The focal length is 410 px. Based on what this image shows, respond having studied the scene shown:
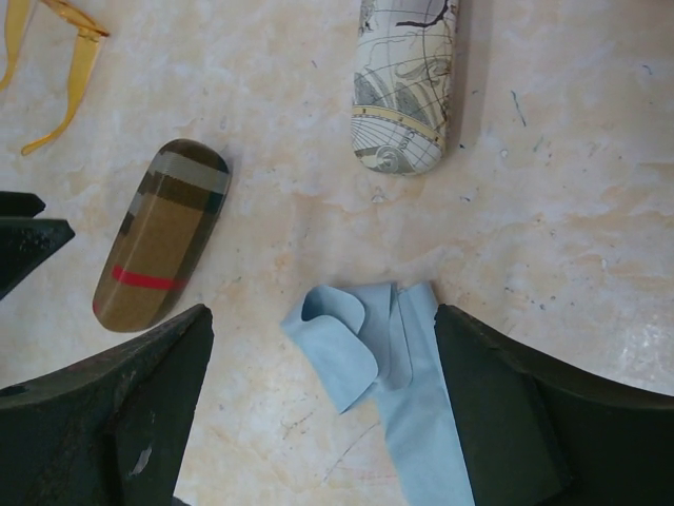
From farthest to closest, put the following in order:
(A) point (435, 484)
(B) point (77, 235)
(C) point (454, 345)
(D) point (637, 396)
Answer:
(B) point (77, 235)
(A) point (435, 484)
(C) point (454, 345)
(D) point (637, 396)

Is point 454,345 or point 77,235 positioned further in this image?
point 77,235

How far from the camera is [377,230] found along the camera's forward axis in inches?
11.07

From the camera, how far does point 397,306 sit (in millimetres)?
268

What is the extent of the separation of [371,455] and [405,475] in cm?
2.6

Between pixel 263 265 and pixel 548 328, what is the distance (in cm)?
19.8

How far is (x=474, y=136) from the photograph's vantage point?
0.259 metres

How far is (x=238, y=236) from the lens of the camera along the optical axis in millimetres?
329

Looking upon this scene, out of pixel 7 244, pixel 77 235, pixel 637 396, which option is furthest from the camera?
pixel 77 235

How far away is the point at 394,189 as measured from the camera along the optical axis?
27.8 cm

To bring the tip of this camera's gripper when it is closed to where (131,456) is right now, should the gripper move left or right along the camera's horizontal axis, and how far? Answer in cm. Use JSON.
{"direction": "left", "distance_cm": 4.0}

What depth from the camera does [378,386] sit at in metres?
0.262

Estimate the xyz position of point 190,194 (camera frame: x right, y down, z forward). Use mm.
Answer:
(-106, -45, 299)

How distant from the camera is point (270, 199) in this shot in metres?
0.319

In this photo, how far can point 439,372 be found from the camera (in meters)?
0.251

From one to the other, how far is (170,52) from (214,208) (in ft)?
0.565

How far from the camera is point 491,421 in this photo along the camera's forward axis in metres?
0.100

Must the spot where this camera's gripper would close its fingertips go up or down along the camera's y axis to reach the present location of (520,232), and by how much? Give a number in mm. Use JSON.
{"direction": "up", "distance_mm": 34}

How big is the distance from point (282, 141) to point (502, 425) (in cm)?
27.0

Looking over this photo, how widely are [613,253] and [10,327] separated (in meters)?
0.564

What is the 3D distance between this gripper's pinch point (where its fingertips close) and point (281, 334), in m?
0.166

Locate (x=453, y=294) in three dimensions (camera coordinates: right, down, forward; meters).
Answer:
(0.073, 0.024, 0.257)

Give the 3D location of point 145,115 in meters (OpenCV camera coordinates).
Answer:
(-0.179, -0.132, 0.384)

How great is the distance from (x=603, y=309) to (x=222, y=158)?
0.950 ft

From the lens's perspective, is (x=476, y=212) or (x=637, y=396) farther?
(x=476, y=212)

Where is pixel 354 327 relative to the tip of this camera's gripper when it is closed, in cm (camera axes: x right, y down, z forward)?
(1.5, 2.5, 11.6)

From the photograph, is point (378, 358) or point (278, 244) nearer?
point (378, 358)
